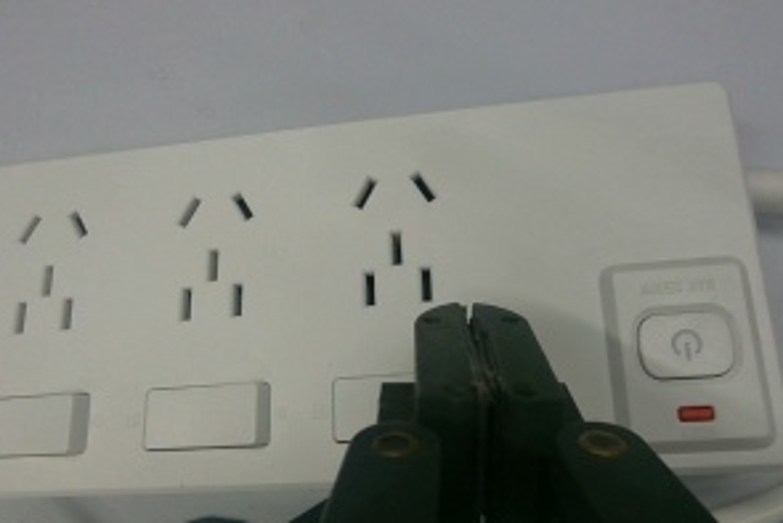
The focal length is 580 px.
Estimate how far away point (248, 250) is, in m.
0.137
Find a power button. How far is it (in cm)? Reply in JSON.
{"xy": [683, 338], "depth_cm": 11.4}
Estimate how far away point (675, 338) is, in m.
0.114
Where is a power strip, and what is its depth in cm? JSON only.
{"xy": [152, 303], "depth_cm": 13.8}
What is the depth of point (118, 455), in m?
0.130
